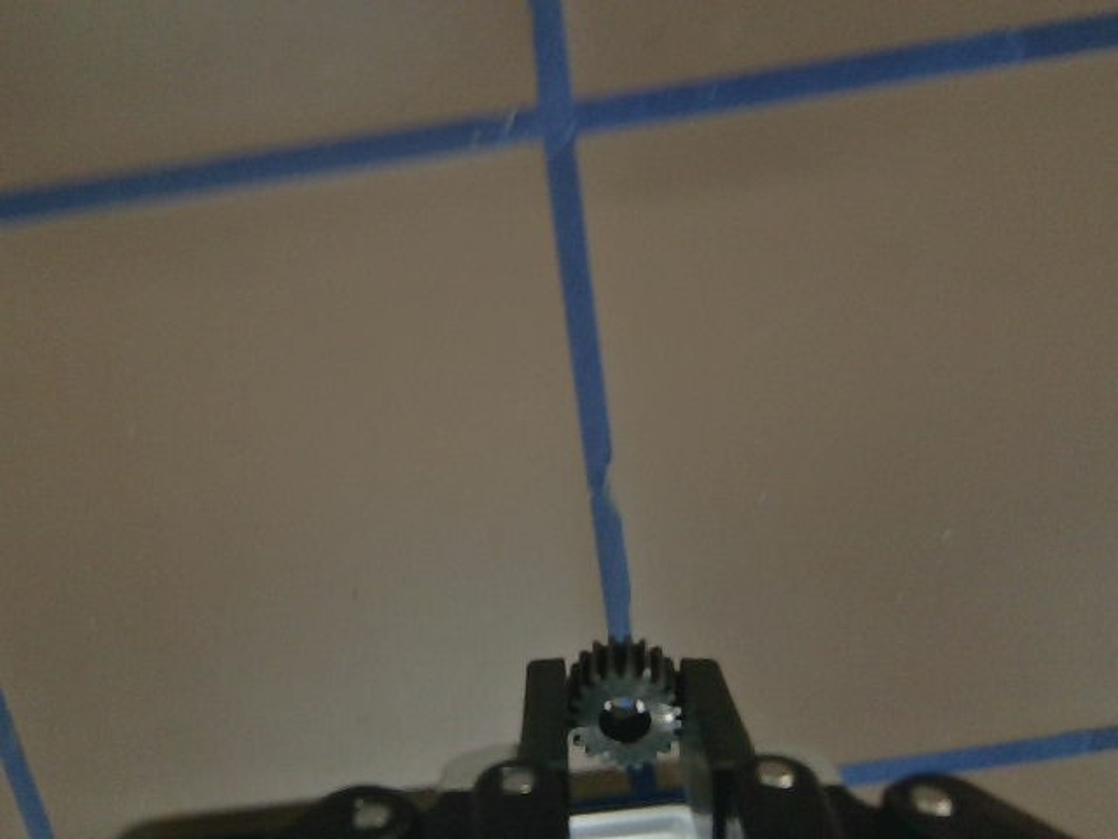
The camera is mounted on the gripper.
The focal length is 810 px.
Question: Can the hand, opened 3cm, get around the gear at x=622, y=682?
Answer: yes

